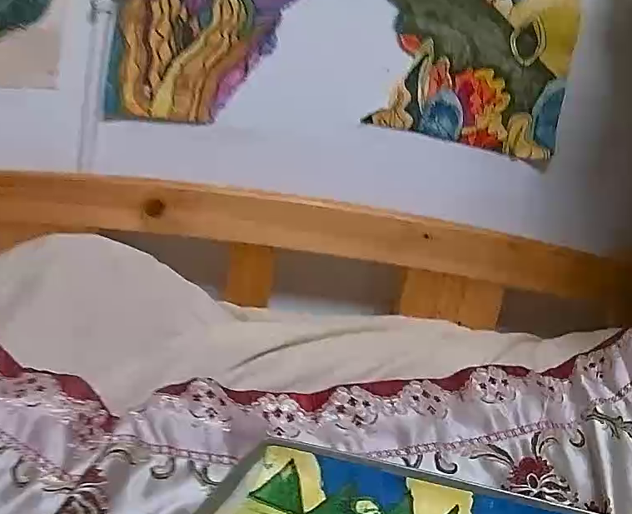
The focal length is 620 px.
<question>Give me the depth of point 329,282.</question>
<answer>about 66.9 centimeters</answer>
<question>Which has more distance from the camera: point 57,144 or point 198,432?</question>
<answer>point 57,144</answer>
<question>Which of point 361,424 and point 557,44 is the camera farther from?</question>
<answer>point 557,44</answer>
